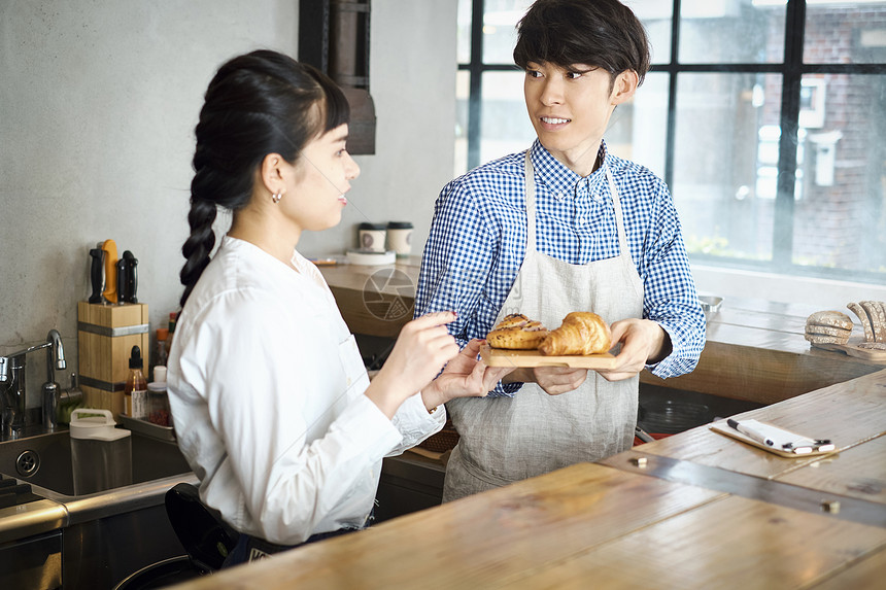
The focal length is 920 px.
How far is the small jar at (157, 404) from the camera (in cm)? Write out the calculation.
Endpoints: (156, 382), (160, 425)
Actual span ≈ 12.6 cm
Span in pixels = √((160 - 156)² + (425 - 382)²) = 43 px
Depth = focal length · actual span / span in pixels = 920 · 12.6 / 43 = 269.6 cm
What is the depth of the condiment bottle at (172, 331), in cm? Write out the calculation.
Endpoints: (178, 311), (167, 358)
Actual span ≈ 14.7 cm
Span in pixels = √((178 - 167)² + (358 - 311)²) = 48 px
Depth = focal length · actual span / span in pixels = 920 · 14.7 / 48 = 281.8 cm
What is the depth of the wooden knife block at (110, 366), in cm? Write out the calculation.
Endpoints: (116, 304), (116, 418)
Actual span ≈ 32.8 cm
Span in pixels = 418 - 304 = 114 px
Depth = focal length · actual span / span in pixels = 920 · 32.8 / 114 = 264.7 cm
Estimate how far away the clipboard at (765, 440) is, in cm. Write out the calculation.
Endpoints: (712, 423), (827, 454)
Actual span ≈ 16.6 cm
Span in pixels = √((827 - 712)² + (454 - 423)²) = 119 px
Depth = focal length · actual span / span in pixels = 920 · 16.6 / 119 = 128.3 cm
